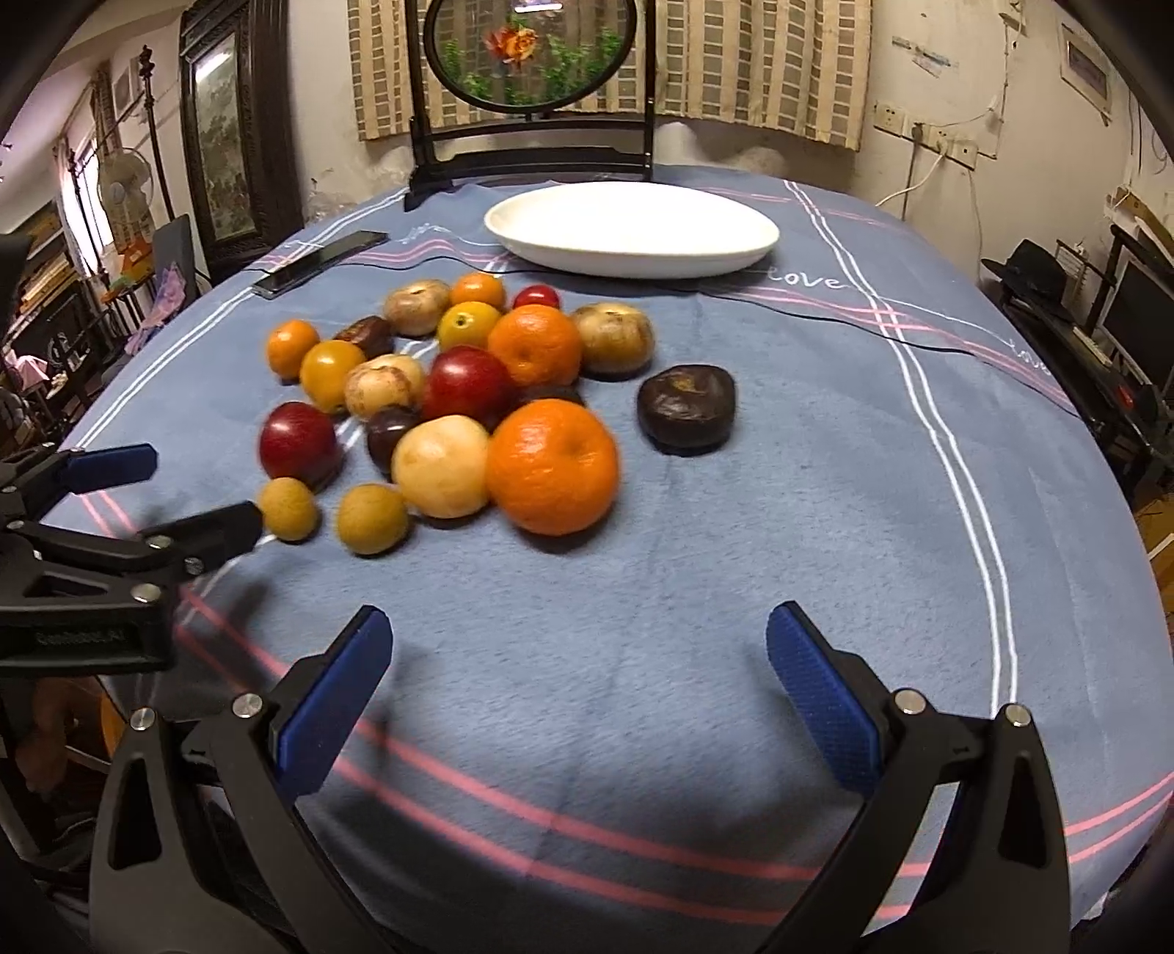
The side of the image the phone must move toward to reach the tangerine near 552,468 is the right.
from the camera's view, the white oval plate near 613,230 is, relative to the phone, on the right.
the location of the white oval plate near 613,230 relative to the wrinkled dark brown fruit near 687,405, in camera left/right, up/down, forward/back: 1 centimetre to the left, 21 centimetres up and 20 centimetres forward
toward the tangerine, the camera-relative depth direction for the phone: closer
